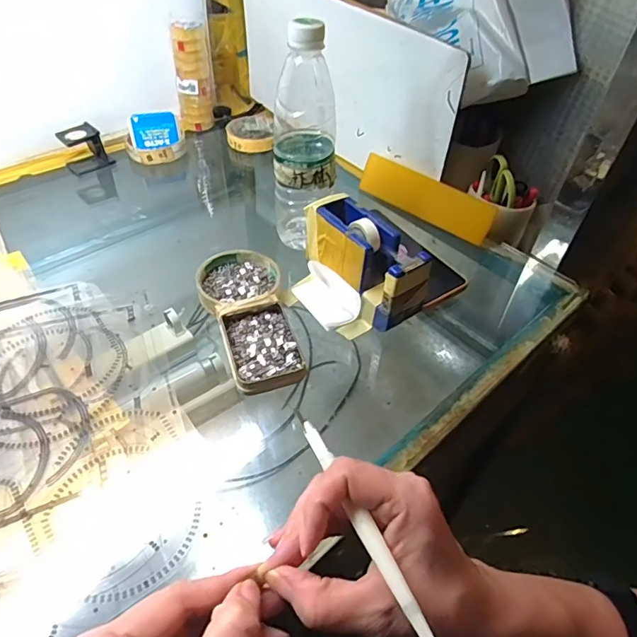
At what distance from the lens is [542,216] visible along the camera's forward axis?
59.7cm

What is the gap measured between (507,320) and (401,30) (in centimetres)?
39.0

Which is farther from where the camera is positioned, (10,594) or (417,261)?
(417,261)

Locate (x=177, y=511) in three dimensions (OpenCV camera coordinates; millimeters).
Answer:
(-94, 129, 322)

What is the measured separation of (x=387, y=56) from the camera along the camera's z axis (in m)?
0.572

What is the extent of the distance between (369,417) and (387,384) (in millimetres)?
57

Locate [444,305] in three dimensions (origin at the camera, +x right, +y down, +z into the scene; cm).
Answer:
(19.2, -2.0, 71.5)

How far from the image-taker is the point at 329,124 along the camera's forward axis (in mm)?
480

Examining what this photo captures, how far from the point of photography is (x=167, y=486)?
334 mm

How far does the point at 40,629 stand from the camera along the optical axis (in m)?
0.273

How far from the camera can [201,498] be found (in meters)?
0.330

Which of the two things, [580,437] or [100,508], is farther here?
[580,437]

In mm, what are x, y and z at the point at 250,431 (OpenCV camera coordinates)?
(-52, 87, 370)

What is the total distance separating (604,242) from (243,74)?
63.1 centimetres

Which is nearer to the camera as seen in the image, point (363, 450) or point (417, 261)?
point (417, 261)

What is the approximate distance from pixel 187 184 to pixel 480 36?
1.790 feet

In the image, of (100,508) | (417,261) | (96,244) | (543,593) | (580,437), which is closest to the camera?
(543,593)

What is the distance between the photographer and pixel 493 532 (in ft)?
3.777

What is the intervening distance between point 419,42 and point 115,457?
1.702 ft

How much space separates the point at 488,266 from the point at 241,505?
423 millimetres

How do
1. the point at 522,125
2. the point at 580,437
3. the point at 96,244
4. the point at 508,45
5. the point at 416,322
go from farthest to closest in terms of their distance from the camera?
the point at 580,437, the point at 96,244, the point at 416,322, the point at 522,125, the point at 508,45

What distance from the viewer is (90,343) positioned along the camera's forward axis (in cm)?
42.4

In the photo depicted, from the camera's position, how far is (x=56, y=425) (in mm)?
366
